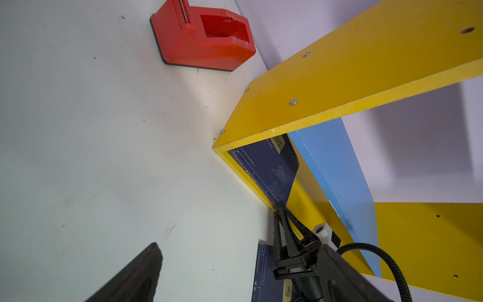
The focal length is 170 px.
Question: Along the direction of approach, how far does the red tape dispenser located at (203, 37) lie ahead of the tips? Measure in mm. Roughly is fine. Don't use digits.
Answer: two hundred sixteen millimetres

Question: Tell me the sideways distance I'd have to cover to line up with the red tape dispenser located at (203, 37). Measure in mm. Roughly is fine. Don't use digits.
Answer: forty-nine millimetres to the left

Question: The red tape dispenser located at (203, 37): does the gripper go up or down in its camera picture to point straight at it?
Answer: up

